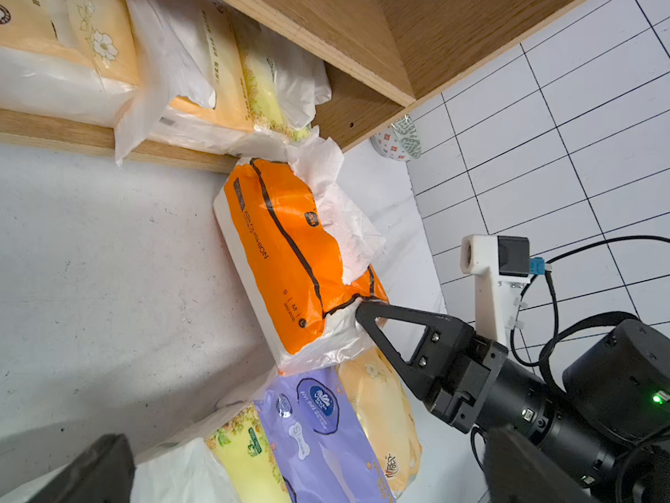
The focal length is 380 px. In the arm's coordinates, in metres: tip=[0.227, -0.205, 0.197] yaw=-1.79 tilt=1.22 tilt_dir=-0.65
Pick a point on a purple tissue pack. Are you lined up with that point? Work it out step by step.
Purple tissue pack: pixel (329, 467)
Where the gripper would land if it went straight down: (33, 466)
Offset right in the picture ≈ 0.170 m
Offset up in the picture ≈ 0.002 m
Picture right, in the arm's axes = (cos(yaw), sin(yaw)) = (cos(-1.79), sin(-1.79)) = (-0.217, -0.976)
Picture up, in the arm's axes = (-sin(yaw), cos(yaw)) = (0.976, -0.217)
Move = offset right × picture right + offset up × picture up = 0.170 × (-0.217, -0.976) + 0.002 × (0.976, -0.217) = (-0.035, -0.166) m
Target = tip + move = (0.227, -0.205) + (-0.035, -0.166) = (0.192, -0.371) m
Length of the move = √((-0.035)² + (-0.166)²) = 0.170 m
Lined up (within 0.02 m)? 0.170 ≥ 0.02, so no
